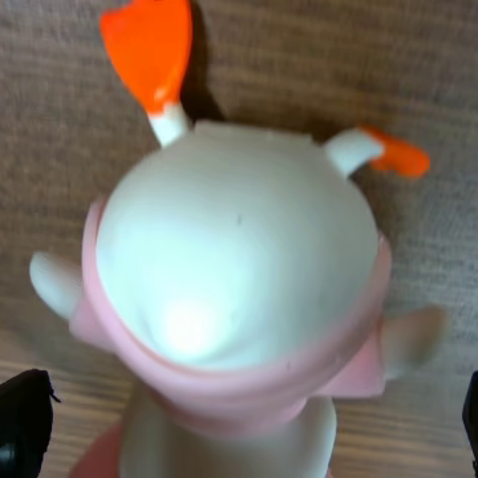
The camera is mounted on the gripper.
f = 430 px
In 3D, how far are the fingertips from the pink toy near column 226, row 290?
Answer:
0.048 metres
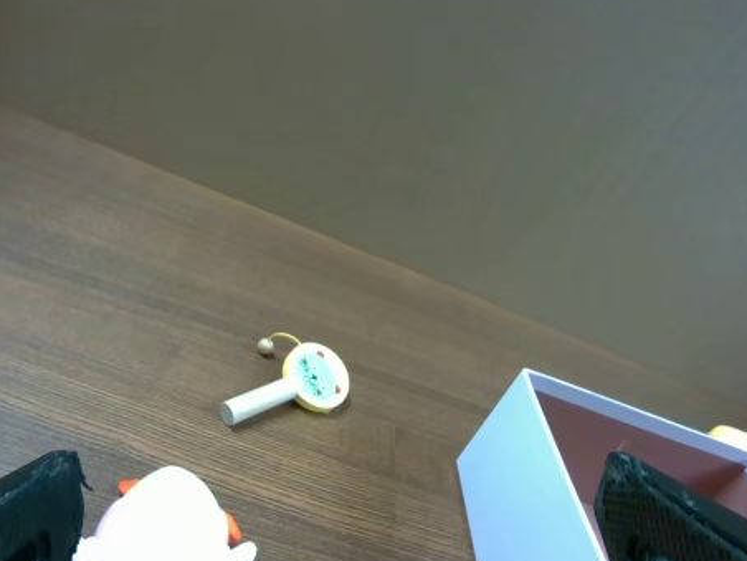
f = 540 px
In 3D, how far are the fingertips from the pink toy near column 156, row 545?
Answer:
0.149 metres
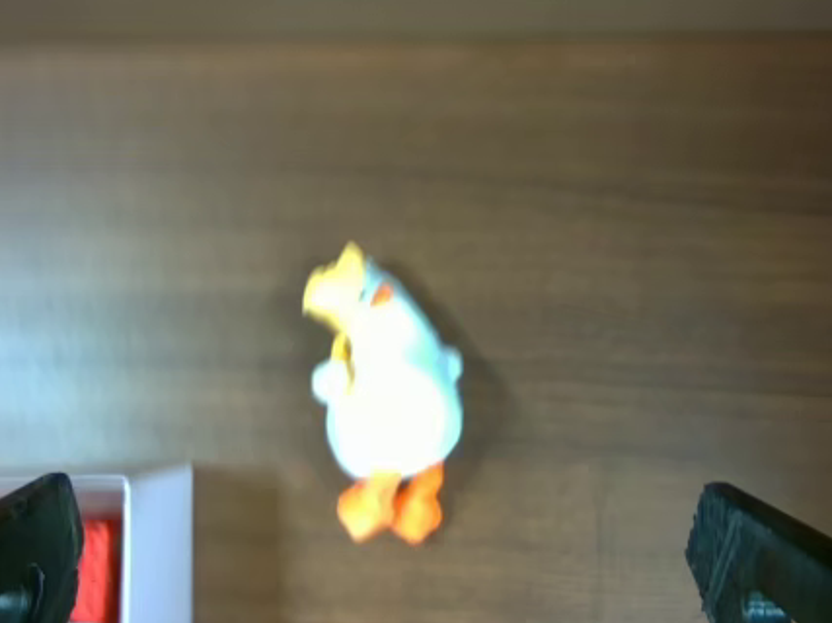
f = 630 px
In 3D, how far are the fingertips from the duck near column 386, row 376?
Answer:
0.244 metres
